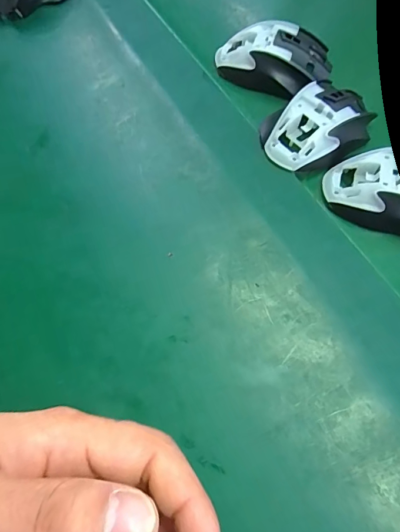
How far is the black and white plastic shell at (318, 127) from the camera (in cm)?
34.2
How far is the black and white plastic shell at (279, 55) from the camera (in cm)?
38.5
